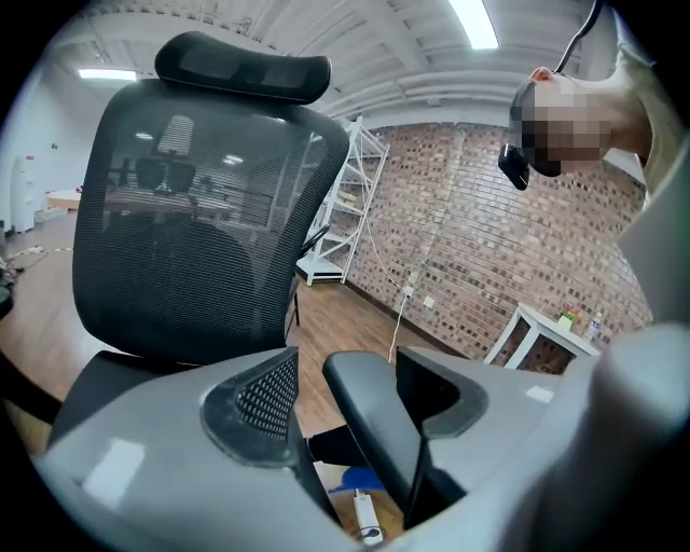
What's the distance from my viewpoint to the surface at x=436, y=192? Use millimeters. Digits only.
1427

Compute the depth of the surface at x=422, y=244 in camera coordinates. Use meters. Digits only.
1.549

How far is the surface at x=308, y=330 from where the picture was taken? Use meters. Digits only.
1.162

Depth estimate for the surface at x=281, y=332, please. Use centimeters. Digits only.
27.9

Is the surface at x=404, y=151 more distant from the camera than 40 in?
yes

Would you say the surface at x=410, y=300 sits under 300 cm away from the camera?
yes

